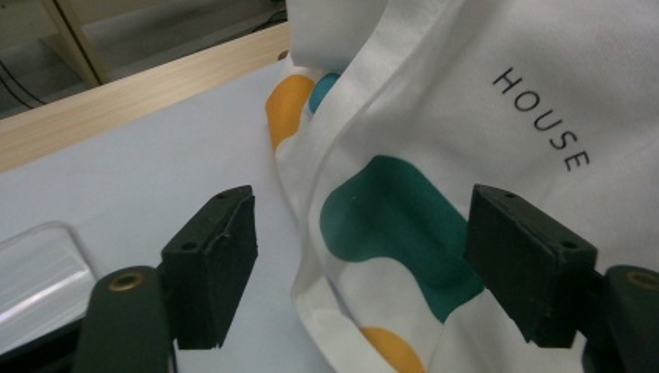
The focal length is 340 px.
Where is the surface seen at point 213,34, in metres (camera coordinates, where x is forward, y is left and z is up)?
(1.636, 0.565, 0.740)

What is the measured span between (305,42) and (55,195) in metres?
0.218

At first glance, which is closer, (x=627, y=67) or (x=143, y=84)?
(x=627, y=67)

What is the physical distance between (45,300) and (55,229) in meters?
0.053

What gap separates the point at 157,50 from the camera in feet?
4.980

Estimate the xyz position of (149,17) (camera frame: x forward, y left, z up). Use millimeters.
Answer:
(1673, 898, 845)

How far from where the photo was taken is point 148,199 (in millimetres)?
256

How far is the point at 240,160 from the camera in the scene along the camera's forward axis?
0.939 feet

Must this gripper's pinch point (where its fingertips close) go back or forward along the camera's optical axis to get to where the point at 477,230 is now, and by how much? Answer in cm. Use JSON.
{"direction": "back", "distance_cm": 2.0}

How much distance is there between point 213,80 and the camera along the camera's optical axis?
38.7cm

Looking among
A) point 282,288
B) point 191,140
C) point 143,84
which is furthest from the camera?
point 143,84

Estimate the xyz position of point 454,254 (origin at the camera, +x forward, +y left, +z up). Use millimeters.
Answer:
(179, -66, -36)

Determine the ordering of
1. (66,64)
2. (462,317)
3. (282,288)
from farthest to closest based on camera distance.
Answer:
(66,64) > (282,288) > (462,317)

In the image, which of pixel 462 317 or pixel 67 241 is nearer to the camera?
pixel 462 317

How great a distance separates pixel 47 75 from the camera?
51.88 inches

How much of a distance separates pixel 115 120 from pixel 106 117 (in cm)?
1.2

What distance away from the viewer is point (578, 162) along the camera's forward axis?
134mm

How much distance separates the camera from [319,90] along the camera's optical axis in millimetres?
223

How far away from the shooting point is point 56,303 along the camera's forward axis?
20.5 cm

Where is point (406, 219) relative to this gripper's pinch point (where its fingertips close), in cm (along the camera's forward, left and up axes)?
(8.0, -3.4, -1.2)

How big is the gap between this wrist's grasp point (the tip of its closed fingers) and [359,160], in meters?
0.086

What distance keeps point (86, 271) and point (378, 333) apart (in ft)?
0.627

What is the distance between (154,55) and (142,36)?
17.3cm

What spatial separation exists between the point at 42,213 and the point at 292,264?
18.6 centimetres

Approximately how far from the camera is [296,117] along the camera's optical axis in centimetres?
25.2

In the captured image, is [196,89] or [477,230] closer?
[477,230]

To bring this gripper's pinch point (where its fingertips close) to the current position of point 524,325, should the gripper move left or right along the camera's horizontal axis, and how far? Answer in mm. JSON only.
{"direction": "right", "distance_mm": 34}
